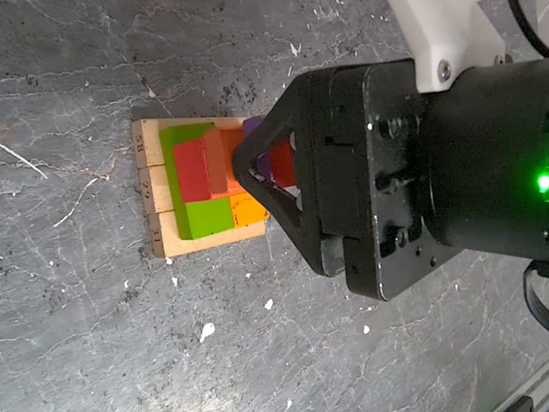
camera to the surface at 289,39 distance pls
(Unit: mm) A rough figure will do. 352 millimetres.
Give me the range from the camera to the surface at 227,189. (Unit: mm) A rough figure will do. That's 220 millimetres.
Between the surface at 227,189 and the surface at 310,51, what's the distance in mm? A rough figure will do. 188 millimetres or so.
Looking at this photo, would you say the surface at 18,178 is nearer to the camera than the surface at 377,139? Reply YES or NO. NO
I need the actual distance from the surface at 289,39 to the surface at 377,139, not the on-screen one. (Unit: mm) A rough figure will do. About 247 millimetres apart.
